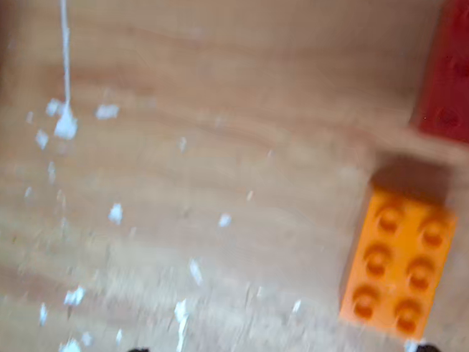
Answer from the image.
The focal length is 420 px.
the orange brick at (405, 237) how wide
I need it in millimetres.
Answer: 31mm
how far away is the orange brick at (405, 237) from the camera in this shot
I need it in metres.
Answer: 0.155m
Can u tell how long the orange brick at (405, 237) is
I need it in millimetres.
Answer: 49mm
